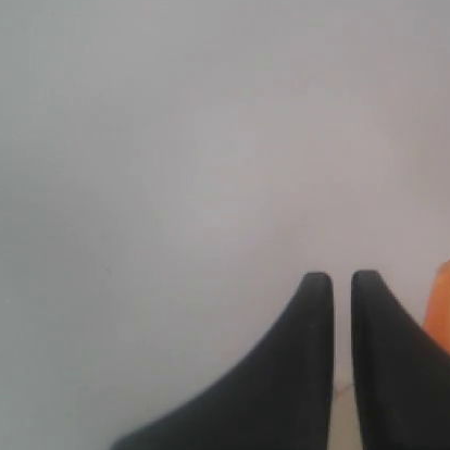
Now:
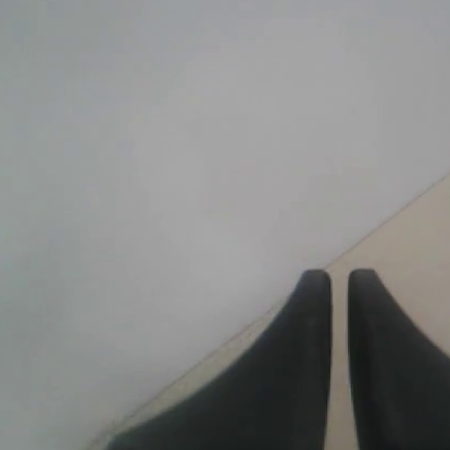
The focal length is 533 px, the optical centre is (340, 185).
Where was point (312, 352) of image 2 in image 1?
on the gripper
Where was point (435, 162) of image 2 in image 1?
out of view
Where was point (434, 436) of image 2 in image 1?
on the gripper
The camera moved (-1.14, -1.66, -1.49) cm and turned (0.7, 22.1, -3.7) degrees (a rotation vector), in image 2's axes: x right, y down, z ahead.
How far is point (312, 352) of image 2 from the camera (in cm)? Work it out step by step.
Same point in image 1: it moves with the camera, so can't triangulate
Depth: about 7.9 cm
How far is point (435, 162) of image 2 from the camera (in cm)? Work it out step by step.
Same point in image 1: out of view, so can't triangulate
Depth: about 59.9 cm
